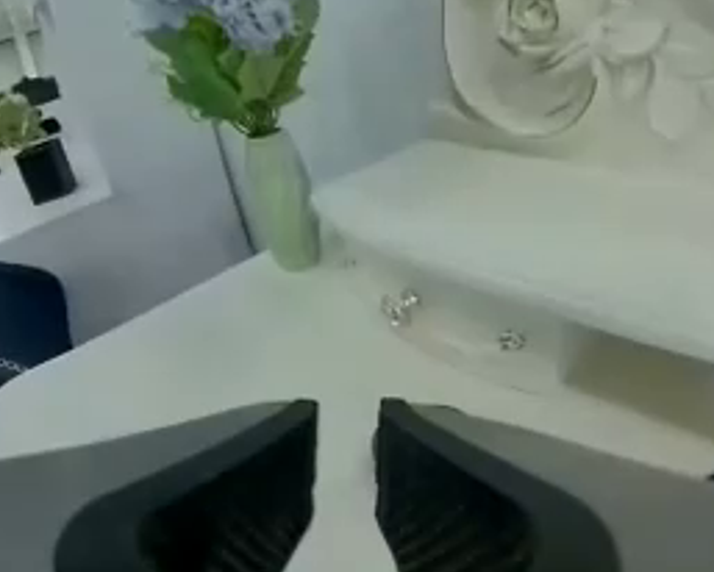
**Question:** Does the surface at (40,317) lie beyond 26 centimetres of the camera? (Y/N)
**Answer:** Y

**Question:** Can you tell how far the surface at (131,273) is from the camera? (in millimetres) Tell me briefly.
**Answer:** Measured from the camera, the surface at (131,273) is 818 millimetres away.

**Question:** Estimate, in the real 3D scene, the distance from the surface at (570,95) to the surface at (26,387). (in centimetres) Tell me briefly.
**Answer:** The estimated distance from the surface at (26,387) to the surface at (570,95) is 46.1 centimetres.

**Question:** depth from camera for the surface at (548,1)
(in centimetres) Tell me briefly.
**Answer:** Looking through the camera, the surface at (548,1) is about 18.3 centimetres away.

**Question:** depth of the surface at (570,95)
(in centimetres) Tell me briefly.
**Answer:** The camera sees the surface at (570,95) at a depth of 21.8 centimetres.

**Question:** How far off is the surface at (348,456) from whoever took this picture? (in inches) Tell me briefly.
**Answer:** The surface at (348,456) appears at a camera distance of 8.8 inches.

